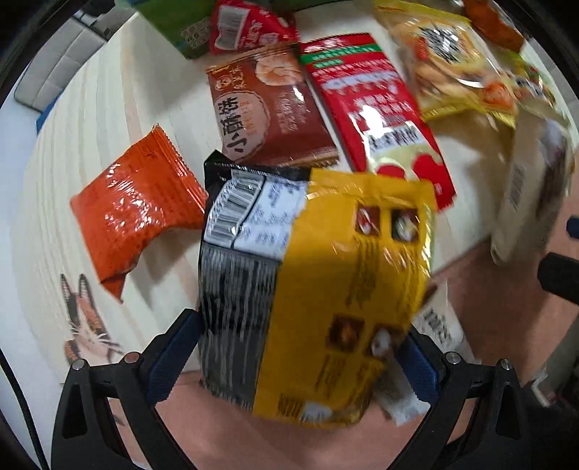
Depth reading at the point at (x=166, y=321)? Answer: About 16.1 cm from the camera.
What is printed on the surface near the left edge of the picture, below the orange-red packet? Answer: It is a cartoon animal with long upright ears.
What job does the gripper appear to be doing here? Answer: Picking up a snack packet
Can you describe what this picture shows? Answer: A black gripper reaches toward a yellow and black packet surrounded by other colourful wrapped packets on a pale surface with a cartoon animal printed on it.
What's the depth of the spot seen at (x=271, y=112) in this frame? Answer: Close to 12.5 cm.
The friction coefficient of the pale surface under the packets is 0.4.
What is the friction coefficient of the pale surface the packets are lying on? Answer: The friction coefficient of the pale surface is 0.4.
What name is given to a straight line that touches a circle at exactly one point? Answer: A tangent
